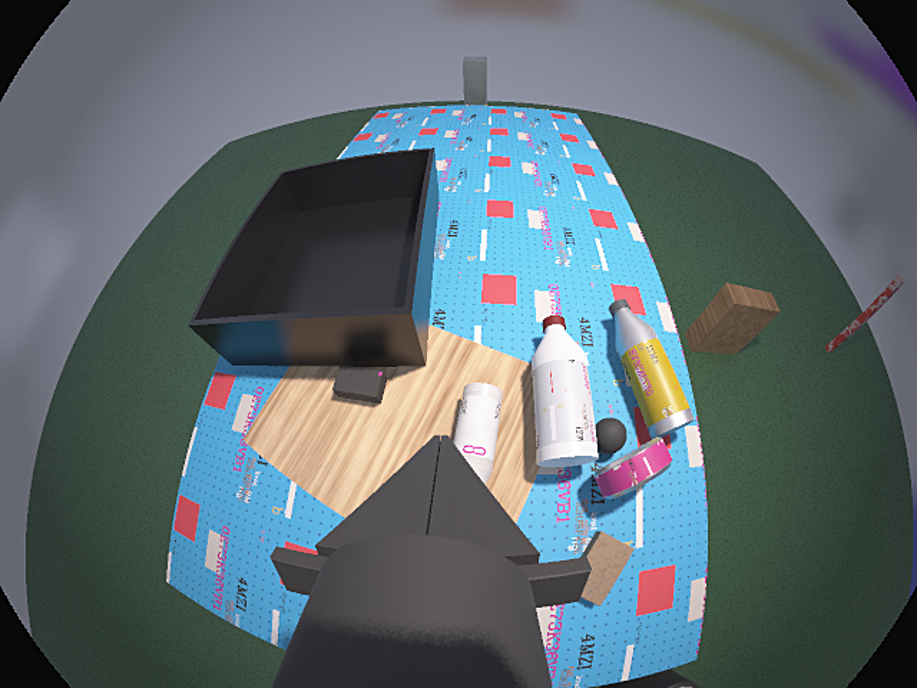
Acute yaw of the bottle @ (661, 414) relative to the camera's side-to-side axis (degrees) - 80°
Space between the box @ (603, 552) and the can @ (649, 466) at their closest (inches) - 1.4 in
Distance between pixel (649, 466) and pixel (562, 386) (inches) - 4.9 in
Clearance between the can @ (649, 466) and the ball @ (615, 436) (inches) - 0.3 in
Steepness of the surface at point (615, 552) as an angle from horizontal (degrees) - 0°
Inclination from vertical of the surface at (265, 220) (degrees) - 0°
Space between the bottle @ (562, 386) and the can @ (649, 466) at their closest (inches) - 0.4 in
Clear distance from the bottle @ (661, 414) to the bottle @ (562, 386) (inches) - 2.2 in
